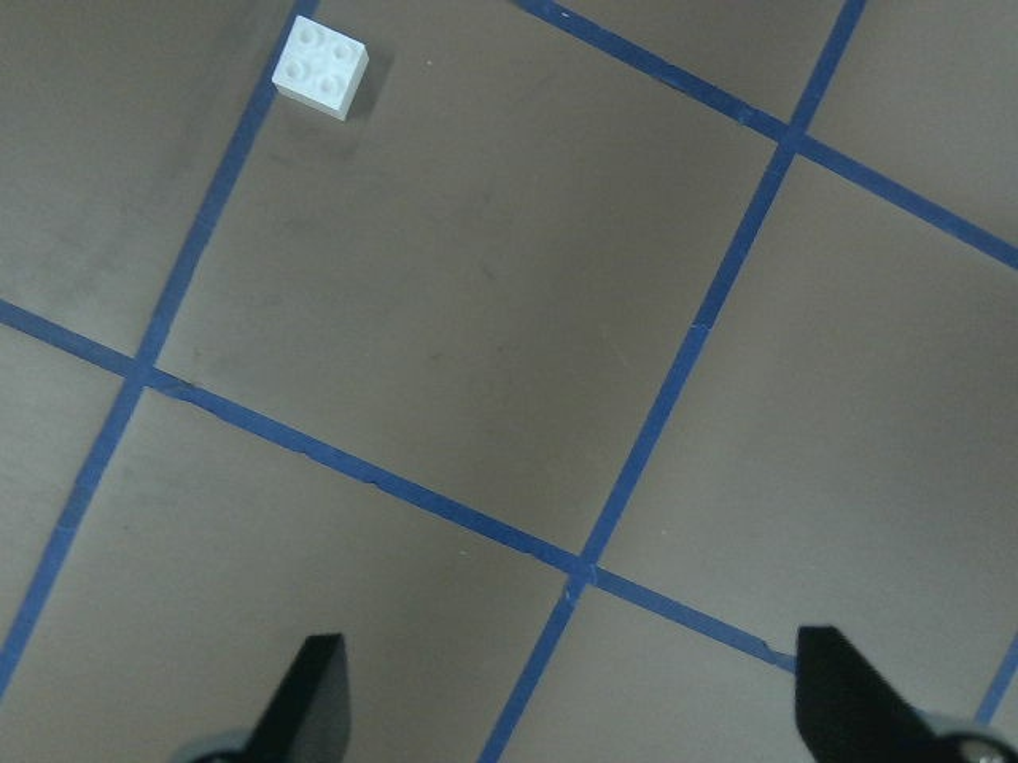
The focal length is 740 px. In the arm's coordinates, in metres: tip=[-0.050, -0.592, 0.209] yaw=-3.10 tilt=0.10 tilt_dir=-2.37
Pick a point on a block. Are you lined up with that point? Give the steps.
Block: at (320, 70)
Going straight down, the gripper lands at: (507, 487)
Gap right in the picture ≈ -0.082 m
Gap up in the picture ≈ 0.196 m
Picture right, in the arm's axes = (cos(yaw), sin(yaw)) = (cos(-3.10), sin(-3.10)) = (-0.999, -0.042)
Picture up, in the arm's axes = (-sin(yaw), cos(yaw)) = (0.042, -0.999)
Move = gap right * picture right + gap up * picture up = -0.082 * (-0.999, -0.042) + 0.196 * (0.042, -0.999) = (0.090, -0.192) m
Target = tip + move = (-0.050, -0.592) + (0.090, -0.192) = (0.040, -0.784) m
Length of the move = sqrt(0.090^2 + (-0.192)^2) = 0.212 m
Lined up (within 0.02 m)? 0.212 >= 0.02, so no
